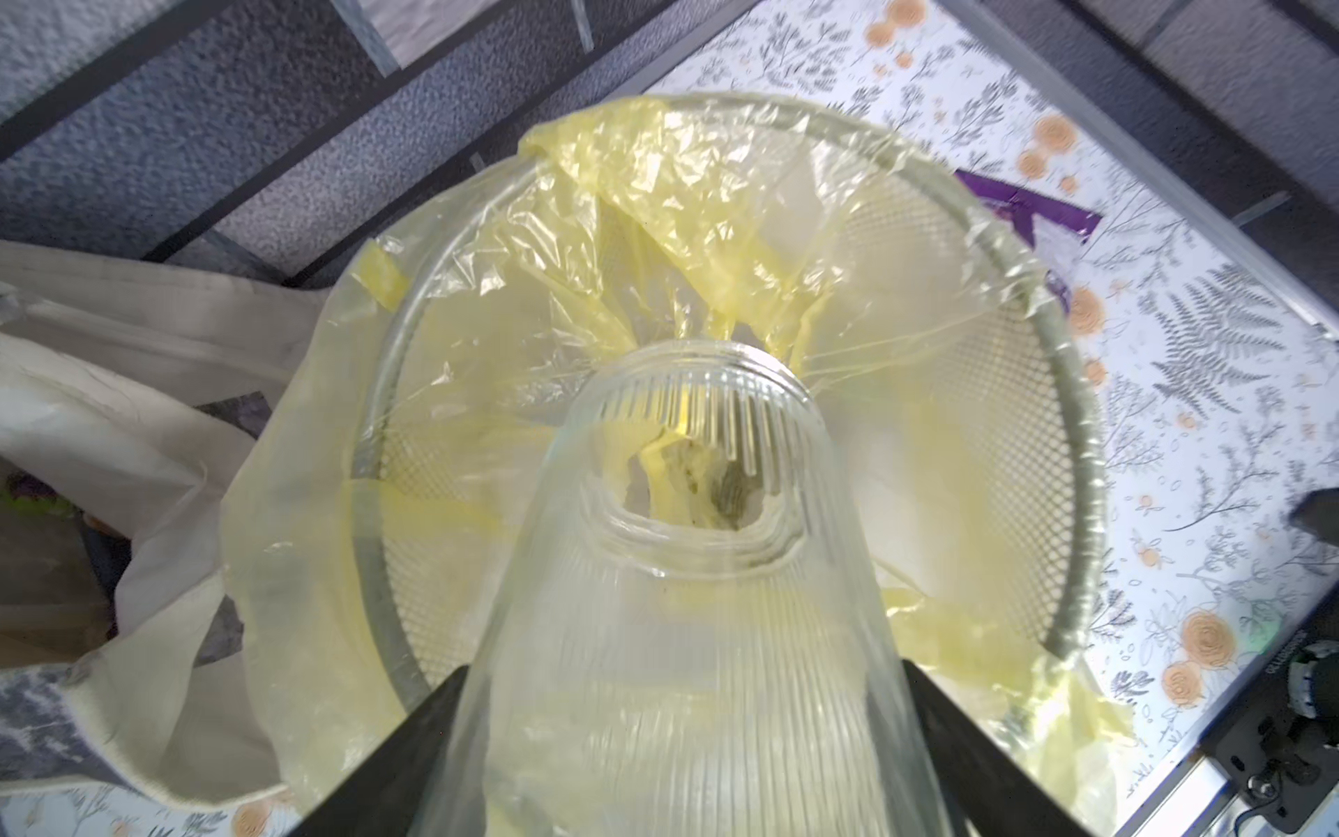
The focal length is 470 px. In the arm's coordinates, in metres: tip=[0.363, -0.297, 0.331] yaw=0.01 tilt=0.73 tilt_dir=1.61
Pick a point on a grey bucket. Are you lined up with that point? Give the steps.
Grey bucket: pixel (1079, 448)
Going straight down, the gripper lands at: (690, 581)
Gap right in the picture ≈ 0.122 m
Gap up in the picture ≈ 0.052 m
Picture right, in the arm's axes = (cos(yaw), sin(yaw)) = (cos(0.01), sin(0.01)) = (1.000, 0.010)
Picture up, in the arm's axes = (-sin(yaw), cos(yaw)) = (-0.010, 1.000)
Move = gap right * picture right + gap up * picture up = 0.122 * (1.000, 0.010) + 0.052 * (-0.010, 1.000) = (0.121, 0.053) m
Target = tip + move = (0.363, -0.297) + (0.121, 0.053) = (0.484, -0.244) m
Distance to move = sqrt(0.121^2 + 0.053^2) = 0.132 m
Lined up (within 0.02 m)? 0.132 >= 0.02, so no
